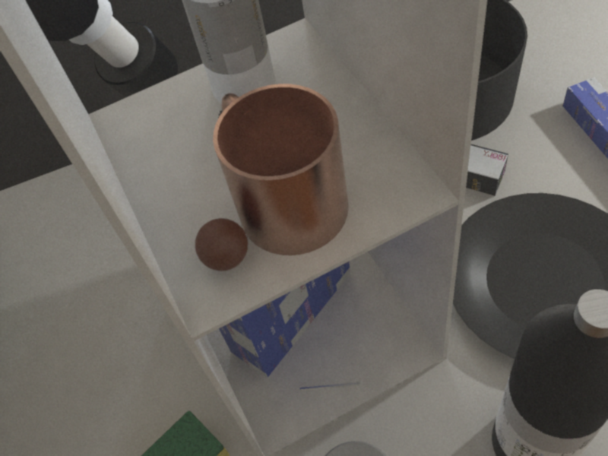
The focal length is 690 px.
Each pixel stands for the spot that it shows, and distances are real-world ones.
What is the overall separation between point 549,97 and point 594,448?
1.651ft

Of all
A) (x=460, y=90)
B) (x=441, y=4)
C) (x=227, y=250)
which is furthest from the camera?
(x=227, y=250)

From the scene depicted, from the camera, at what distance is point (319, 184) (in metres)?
0.474

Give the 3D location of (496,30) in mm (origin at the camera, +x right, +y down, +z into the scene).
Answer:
(280, -286, 1005)

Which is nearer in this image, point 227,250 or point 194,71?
point 227,250

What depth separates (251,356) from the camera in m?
0.776

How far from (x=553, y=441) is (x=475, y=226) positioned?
0.335 metres

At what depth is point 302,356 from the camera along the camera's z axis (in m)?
0.821

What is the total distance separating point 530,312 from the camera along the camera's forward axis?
81.7 cm

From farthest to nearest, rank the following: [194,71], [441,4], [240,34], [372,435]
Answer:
[372,435], [194,71], [240,34], [441,4]

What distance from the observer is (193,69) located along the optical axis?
0.662 meters

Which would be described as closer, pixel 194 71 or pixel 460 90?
pixel 460 90

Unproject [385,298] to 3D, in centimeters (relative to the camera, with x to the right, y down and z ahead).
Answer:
(10.0, 8.6, 85.0)

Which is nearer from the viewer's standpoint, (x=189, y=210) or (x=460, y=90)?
(x=460, y=90)

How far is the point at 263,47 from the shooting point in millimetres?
594

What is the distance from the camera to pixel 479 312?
0.815 m

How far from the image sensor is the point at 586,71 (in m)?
1.021

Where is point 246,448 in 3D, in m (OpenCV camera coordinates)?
(-0.064, 0.246, 0.774)

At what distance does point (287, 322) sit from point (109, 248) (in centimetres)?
31.0

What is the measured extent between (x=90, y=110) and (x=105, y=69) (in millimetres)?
567

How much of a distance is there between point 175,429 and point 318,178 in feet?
1.361

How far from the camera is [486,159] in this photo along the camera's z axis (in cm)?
90.8

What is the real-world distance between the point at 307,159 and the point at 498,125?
50.2 centimetres
